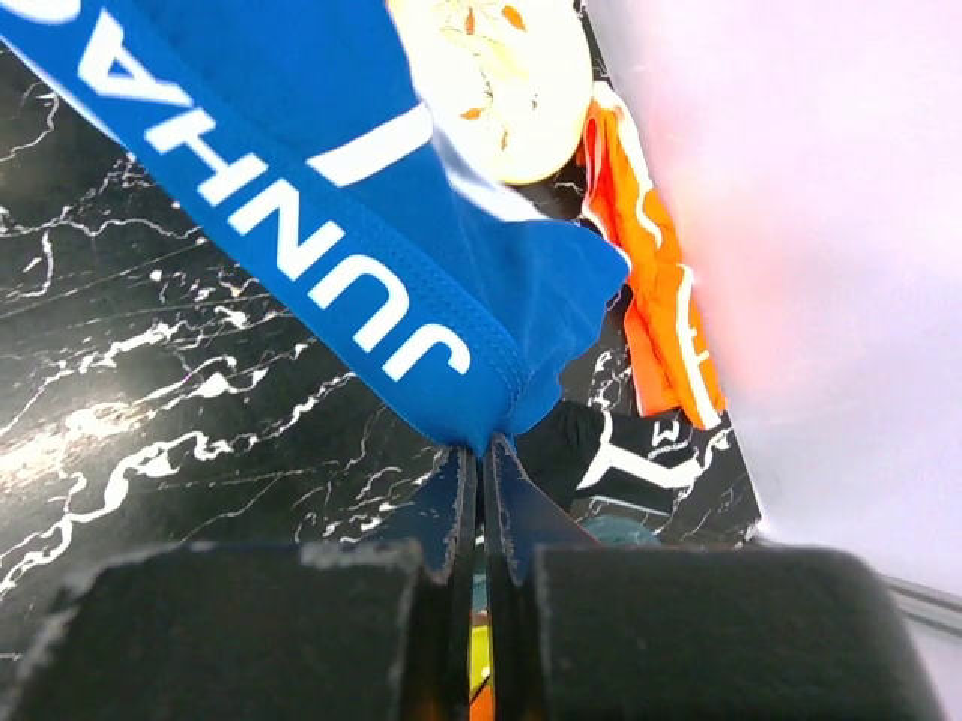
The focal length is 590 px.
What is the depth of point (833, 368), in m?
0.534
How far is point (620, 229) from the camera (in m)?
0.541
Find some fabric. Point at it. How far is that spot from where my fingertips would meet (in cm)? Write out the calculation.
Where the fingertips would meet: pixel (479, 443), depth ≈ 14.9 cm
Fabric: pixel (672, 364), depth ≈ 59.1 cm
Ahead = object depth - fingertip depth = 59.1 - 14.9 = 44.2 cm
Right of the fingertips ≈ 18.8 cm
Down from the fingertips ≈ -2.2 cm
Total distance = √(ahead² + right² + down²) = √(44.2² + 18.8² + (-2.2)²) = 48.1 cm
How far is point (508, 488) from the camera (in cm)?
10.1
